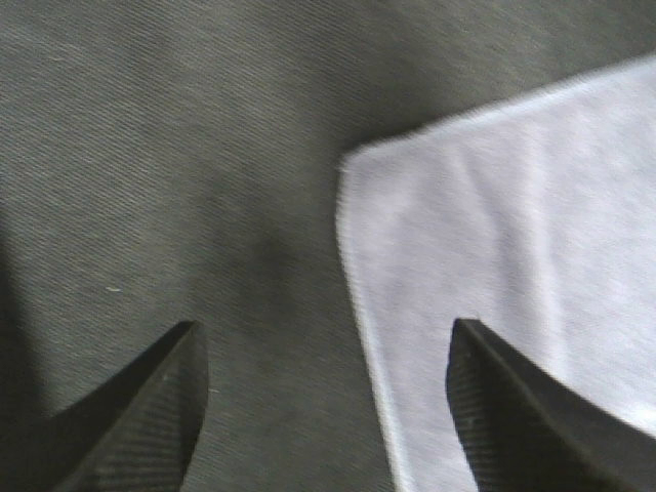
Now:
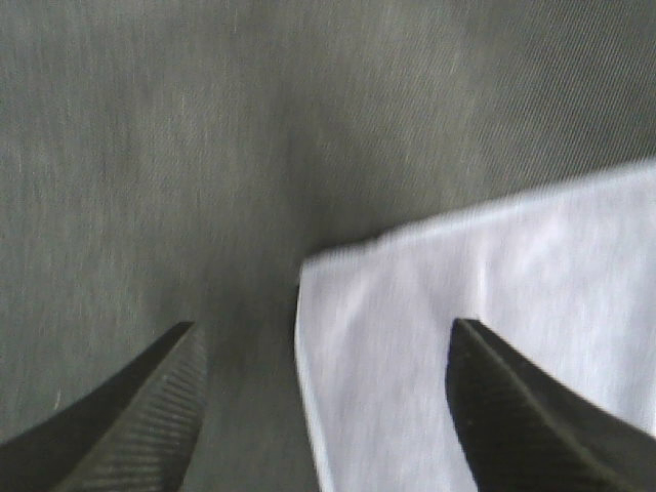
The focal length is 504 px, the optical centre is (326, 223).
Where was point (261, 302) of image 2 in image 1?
[305, 194]
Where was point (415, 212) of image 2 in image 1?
[468, 96]
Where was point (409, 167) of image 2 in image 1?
[462, 45]
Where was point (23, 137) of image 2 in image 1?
[52, 27]
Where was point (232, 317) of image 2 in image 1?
[275, 209]
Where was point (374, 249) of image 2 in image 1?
[422, 137]
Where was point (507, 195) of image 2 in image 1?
[572, 73]
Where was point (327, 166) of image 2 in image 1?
[371, 47]
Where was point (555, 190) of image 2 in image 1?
[626, 65]
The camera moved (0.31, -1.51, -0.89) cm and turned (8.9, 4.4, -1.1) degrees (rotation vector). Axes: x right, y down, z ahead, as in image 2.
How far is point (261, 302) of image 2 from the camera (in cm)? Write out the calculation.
Same point in image 1: (305, 194)
Lens distortion: small
Corrected for the turn = (305, 194) rotated by (-8.9, -4.4, 1.1) degrees = (266, 272)
Shift in y = 272 - 302 = -30 px
Pixels from centre = 272 - 223 = 49 px
Depth = (focal length · move down - pixels from centre · move ahead) / shift = (504 · (-1.51) - 49 · (-0.89)) / (-30) = (-761.04 - (-43.61)) / (-30) = -717.43 / (-30) = 23.9 cm
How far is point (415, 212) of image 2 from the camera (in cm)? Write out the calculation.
Same point in image 1: (468, 96)
Lens distortion: small
Corrected for the turn = (468, 96) rotated by (-8.9, -4.4, 1.1) degrees = (425, 181)
Shift in y = 181 - 212 = -31 px
Pixels from centre = 181 - 223 = -42 px
Depth = (focal length · move down - pixels from centre · move ahead) / shift = (504 · (-1.51) - (-42) · (-0.89)) / (-31) = (-761.04 - 37.38) / (-31) = -798.42 / (-31) = 25.8 cm
